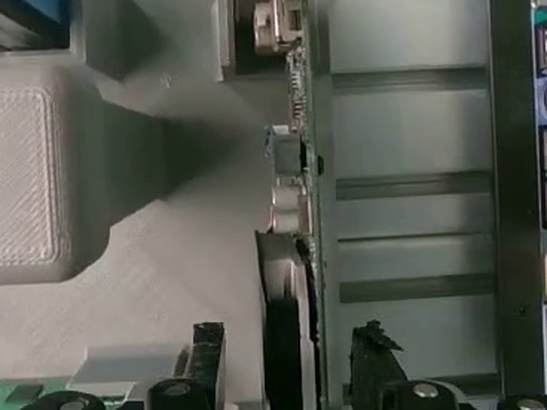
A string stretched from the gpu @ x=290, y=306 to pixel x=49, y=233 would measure 8 cm.
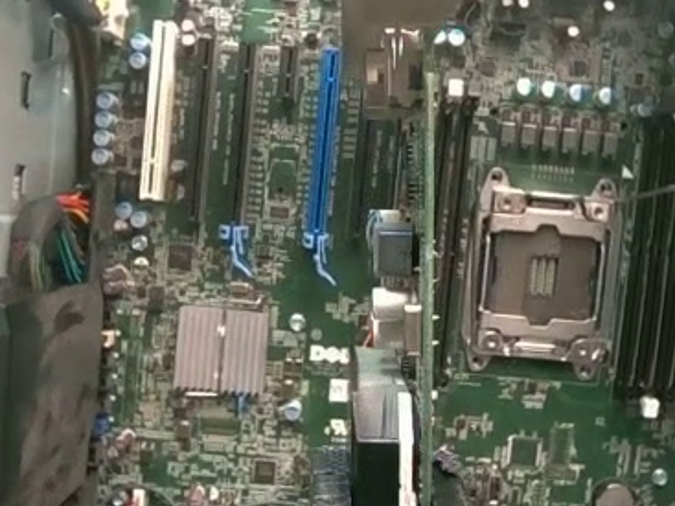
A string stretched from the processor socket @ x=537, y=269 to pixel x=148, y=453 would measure 22 cm.
